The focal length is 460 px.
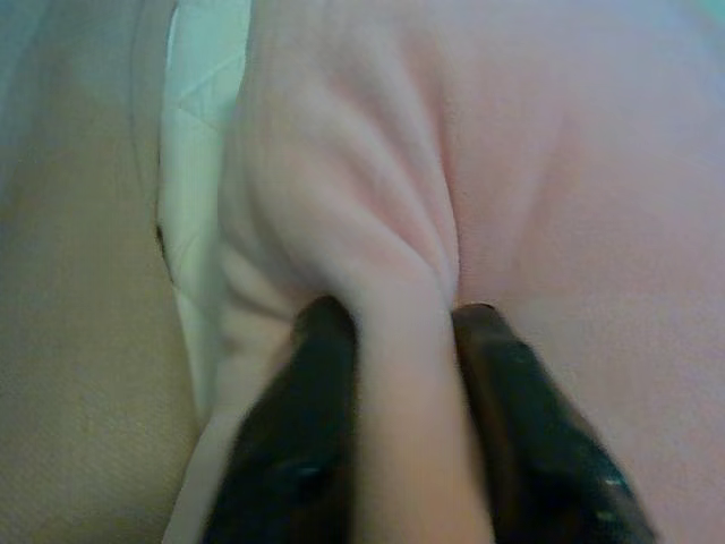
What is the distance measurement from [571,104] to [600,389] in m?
0.066

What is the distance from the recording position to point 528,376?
0.230ft

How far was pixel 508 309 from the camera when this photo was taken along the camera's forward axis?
100 millimetres

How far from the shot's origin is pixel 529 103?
4.16 inches

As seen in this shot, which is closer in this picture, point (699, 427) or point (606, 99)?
point (699, 427)

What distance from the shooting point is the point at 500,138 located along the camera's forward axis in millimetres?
104

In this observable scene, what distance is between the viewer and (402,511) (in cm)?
6.4

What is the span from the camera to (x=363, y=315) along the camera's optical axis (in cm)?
7.9

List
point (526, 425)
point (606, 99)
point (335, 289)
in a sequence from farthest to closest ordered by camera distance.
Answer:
point (606, 99)
point (335, 289)
point (526, 425)

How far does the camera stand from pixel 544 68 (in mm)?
108

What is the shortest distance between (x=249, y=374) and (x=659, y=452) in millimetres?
84

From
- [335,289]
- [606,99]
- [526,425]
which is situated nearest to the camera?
[526,425]

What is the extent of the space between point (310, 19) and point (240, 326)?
78mm

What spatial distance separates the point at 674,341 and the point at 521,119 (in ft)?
0.188

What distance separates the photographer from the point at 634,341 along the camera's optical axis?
0.298ft

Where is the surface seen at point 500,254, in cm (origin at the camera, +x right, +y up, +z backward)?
(3.0, 0.5, -10.2)

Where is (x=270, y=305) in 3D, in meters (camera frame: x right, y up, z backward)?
(-0.022, -0.007, -0.105)

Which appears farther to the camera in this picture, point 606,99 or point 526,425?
point 606,99

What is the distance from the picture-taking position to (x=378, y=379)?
7.3cm

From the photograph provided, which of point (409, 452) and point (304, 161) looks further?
point (304, 161)

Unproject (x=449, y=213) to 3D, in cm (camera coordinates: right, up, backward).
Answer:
(1.9, 1.3, -10.0)

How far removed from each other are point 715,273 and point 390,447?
0.080 m

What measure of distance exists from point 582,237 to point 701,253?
2.5 cm
